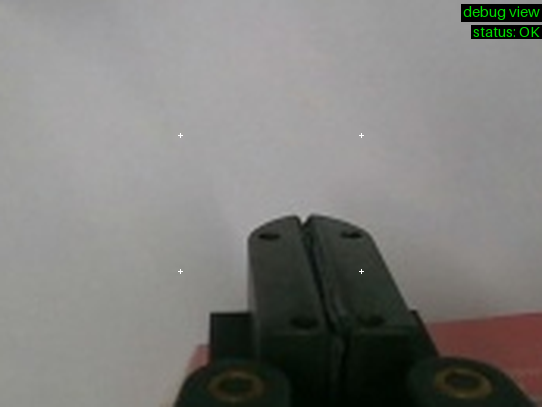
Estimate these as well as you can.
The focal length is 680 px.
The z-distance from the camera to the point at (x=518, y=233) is 137 millimetres.
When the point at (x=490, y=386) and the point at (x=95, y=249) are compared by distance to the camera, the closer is the point at (x=490, y=386).
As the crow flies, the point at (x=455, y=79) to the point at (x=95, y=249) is 83 millimetres.
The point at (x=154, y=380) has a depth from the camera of 142 millimetres.
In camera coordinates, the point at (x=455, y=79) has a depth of 140 millimetres.
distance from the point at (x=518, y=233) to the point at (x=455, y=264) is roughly 14 millimetres
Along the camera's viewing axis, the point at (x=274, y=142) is 143 millimetres out.
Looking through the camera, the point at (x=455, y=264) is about 137 millimetres away.
